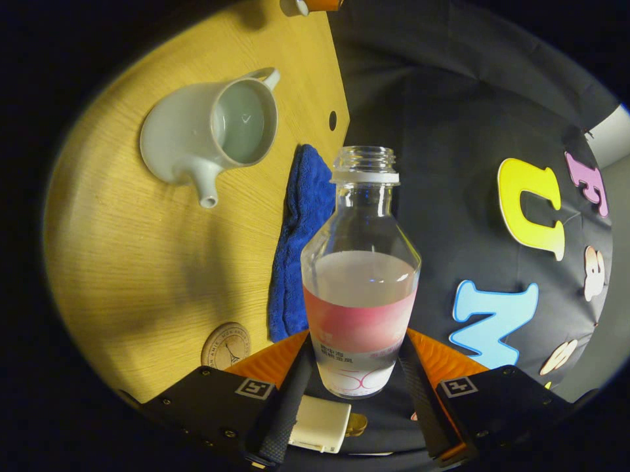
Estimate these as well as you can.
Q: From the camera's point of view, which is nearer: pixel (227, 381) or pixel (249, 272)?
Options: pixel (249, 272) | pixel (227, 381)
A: pixel (227, 381)
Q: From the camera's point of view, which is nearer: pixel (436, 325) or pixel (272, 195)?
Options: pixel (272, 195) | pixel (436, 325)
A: pixel (272, 195)
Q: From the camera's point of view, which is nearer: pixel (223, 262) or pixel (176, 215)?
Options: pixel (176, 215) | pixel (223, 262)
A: pixel (176, 215)
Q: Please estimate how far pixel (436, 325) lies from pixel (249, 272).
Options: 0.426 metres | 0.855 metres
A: 0.426 metres
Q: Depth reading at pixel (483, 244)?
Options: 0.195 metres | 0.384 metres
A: 0.384 metres
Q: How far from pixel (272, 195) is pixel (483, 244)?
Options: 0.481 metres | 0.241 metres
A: 0.481 metres
